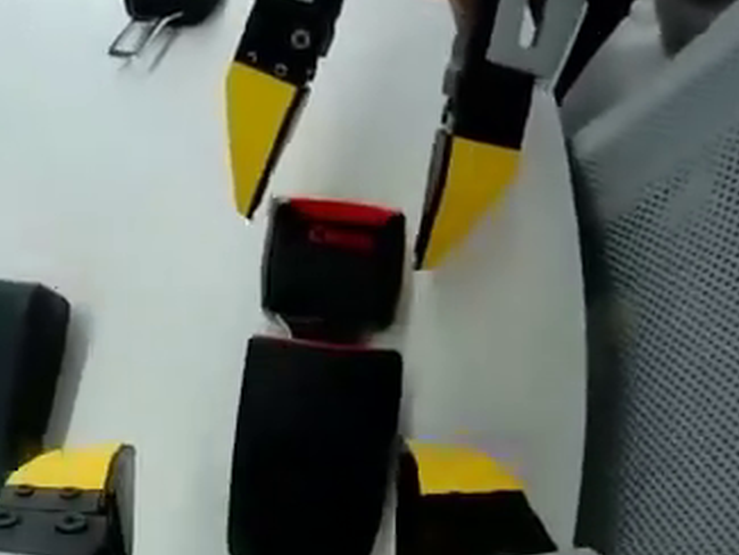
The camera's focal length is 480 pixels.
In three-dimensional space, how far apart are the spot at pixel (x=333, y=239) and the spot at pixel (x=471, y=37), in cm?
About 8.1 centimetres
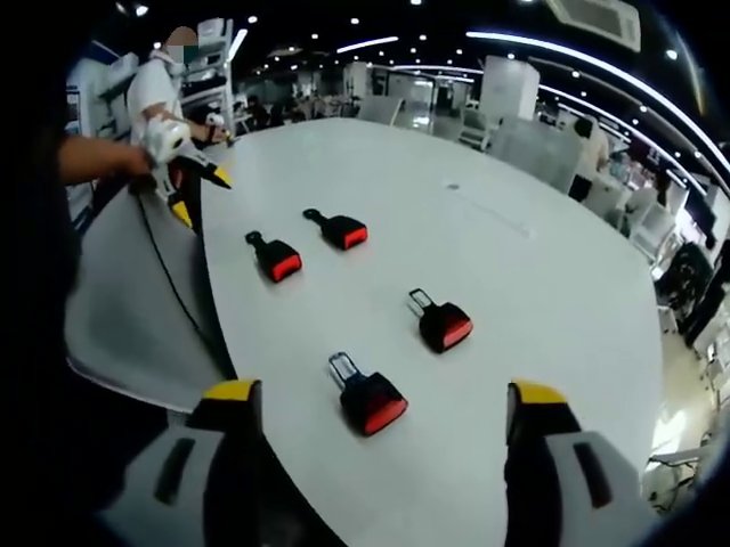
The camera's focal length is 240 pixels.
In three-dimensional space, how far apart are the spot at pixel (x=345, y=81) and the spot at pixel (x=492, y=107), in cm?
About 316.4 centimetres
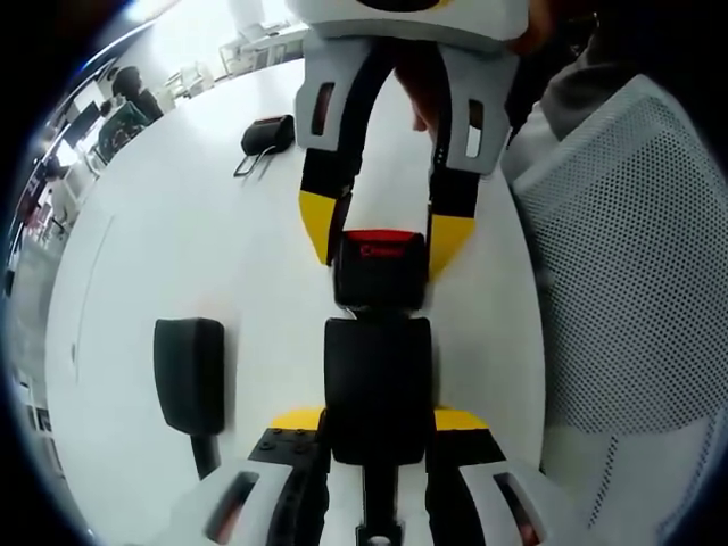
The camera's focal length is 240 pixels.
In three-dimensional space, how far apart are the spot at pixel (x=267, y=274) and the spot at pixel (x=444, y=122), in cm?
About 13.8 centimetres
